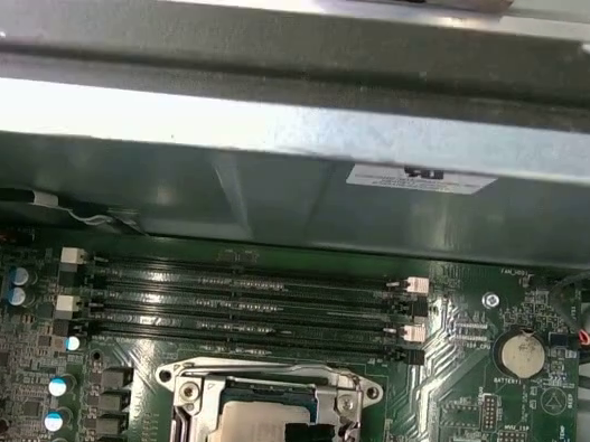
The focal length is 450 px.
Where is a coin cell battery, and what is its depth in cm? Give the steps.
Location: (518, 354)
Opposite edges: (500, 335), (540, 371)
Size in pixels = sqrt((540 - 500)^2 + (371 - 335)^2) = 54 px
True size ≈ 2.3 cm
Distance = focal length * true size / size in pixels = 450 * 2.3 / 54 = 19.2 cm
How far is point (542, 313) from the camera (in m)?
0.206
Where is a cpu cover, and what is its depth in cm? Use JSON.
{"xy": [267, 386], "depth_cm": 19.7}
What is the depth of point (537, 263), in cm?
19.5
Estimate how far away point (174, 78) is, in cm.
5.7
